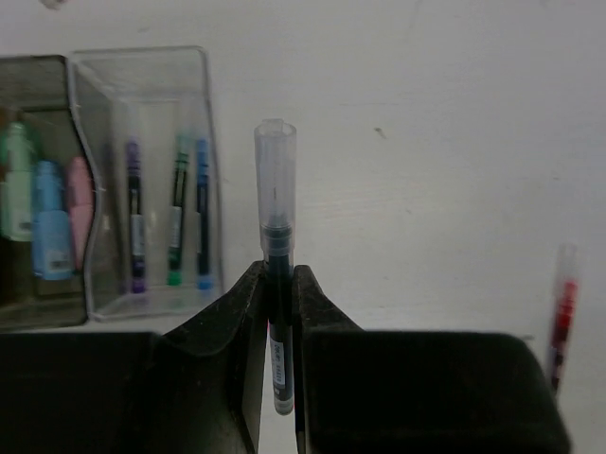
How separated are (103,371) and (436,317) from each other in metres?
0.30

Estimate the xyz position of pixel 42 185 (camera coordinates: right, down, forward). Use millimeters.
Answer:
(-180, -32, 260)

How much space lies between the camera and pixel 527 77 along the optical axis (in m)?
0.30

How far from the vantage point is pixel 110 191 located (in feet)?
0.87

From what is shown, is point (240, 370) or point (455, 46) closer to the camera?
point (240, 370)

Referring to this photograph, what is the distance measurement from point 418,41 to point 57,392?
0.33 m

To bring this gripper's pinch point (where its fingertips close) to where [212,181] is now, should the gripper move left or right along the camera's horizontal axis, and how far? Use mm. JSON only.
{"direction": "left", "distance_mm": 58}

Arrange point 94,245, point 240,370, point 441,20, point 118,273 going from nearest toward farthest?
point 240,370 < point 94,245 < point 118,273 < point 441,20

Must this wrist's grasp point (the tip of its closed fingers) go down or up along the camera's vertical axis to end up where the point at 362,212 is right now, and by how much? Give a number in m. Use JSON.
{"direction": "up", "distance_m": 0.031}

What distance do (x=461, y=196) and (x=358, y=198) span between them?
8.3cm

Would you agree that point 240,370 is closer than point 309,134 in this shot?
Yes

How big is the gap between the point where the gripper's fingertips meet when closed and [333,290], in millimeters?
149

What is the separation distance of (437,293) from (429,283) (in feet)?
0.04

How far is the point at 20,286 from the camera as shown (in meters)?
0.27

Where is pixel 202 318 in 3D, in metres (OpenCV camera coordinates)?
(-0.023, 0.021, 0.089)

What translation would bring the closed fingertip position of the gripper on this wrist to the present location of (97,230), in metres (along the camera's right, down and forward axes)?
(-0.120, -0.017, 0.084)

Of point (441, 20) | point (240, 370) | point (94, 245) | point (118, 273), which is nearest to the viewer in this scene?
point (240, 370)

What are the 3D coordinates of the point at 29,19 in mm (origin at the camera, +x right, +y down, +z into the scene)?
(-199, -158, 275)

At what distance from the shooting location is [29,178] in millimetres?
260

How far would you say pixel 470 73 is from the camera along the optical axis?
29.4 cm

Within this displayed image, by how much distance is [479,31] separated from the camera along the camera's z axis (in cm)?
29.4

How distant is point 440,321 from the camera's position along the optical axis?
0.972 ft

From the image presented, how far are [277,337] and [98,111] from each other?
21.0 cm

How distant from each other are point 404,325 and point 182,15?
29.7 cm

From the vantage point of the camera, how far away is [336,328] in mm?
82

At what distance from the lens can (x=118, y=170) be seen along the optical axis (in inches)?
10.87

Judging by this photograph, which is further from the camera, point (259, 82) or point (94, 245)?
point (259, 82)
